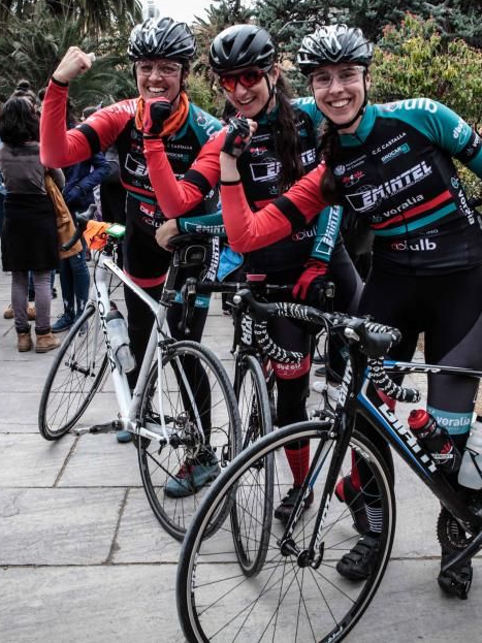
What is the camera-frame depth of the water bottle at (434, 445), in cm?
272.7
